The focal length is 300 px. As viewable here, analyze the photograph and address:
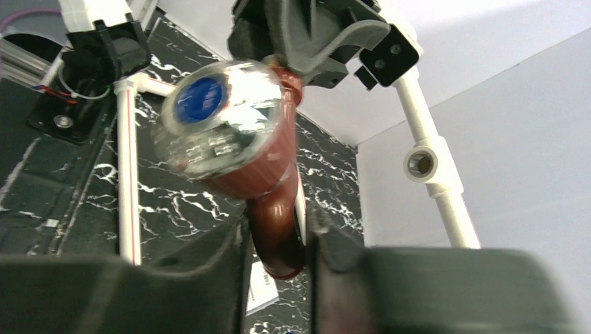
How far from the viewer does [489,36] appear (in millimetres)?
713

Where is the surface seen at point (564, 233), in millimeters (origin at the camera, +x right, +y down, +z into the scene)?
(538, 127, 598)

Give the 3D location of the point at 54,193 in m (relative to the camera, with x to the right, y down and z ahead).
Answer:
(-0.315, 0.031, 0.389)

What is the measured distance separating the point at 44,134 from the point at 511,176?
89.8 centimetres

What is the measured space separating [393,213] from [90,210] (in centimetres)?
73.9

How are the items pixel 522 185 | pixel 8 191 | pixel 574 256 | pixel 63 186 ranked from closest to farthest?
pixel 8 191, pixel 63 186, pixel 574 256, pixel 522 185

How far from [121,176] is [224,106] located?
0.425m

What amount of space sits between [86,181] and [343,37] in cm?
41.2

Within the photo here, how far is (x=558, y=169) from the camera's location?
642 mm

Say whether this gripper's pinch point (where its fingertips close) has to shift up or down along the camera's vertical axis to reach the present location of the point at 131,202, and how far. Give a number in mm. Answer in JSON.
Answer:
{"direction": "down", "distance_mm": 30}

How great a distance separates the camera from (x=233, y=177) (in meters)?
0.095

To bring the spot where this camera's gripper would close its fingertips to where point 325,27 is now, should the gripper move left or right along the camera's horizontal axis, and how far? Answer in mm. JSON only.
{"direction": "right", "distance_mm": 26}

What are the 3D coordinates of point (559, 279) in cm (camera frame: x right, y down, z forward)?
(51.1, 21.2, 57.9)

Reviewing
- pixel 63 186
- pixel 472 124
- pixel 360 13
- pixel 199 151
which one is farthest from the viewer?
pixel 472 124

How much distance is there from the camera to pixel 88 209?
410mm

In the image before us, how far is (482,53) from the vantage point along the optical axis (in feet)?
2.471

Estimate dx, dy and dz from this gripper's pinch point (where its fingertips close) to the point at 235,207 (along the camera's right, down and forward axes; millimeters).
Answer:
(-110, 56, 441)

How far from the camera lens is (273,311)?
56.4 centimetres

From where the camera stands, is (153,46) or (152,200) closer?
(152,200)

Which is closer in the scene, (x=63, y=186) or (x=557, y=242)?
(x=63, y=186)

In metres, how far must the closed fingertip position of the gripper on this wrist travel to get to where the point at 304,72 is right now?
0.067

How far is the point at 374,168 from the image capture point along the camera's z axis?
3.245 ft

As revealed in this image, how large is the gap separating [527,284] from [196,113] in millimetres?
86

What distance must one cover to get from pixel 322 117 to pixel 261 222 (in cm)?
87.4

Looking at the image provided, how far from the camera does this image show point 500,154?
73.5cm

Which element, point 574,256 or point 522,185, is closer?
point 574,256

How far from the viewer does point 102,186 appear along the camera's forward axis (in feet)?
1.421
